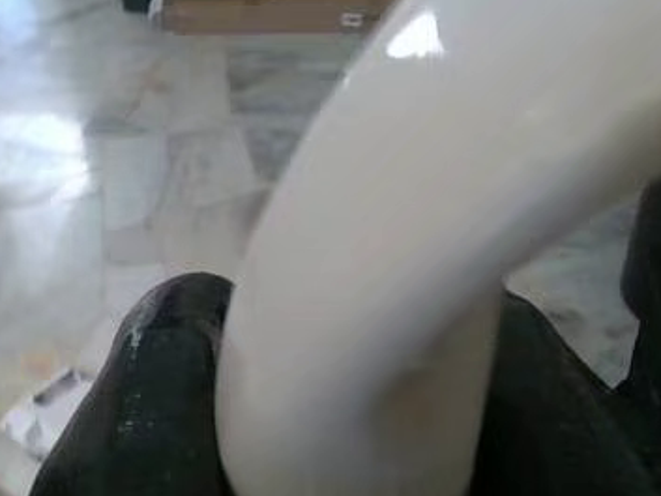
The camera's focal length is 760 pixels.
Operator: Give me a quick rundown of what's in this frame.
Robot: A glossy off-white curved object fills the middle, with dark rounded gripper parts on either side, a shiny marble-look floor behind, a brown box-like thing at the top edge and something whitish on the floor at lower left.
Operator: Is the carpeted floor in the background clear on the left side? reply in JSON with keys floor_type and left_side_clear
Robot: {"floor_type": "shiny marble-look hard floor, not carpet", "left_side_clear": false}
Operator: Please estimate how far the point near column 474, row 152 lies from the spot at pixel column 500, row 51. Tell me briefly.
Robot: My estimate is 0.4 inches.
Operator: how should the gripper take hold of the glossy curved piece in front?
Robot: Close slowly around it with a firm, even grip, since its smooth shiny surface could slip.
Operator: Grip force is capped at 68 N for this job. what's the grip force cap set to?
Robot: The grip force cap is 68 N.
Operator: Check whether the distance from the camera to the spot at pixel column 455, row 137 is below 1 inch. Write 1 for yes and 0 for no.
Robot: 0
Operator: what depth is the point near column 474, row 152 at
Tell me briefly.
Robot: 3.0 inches or so.
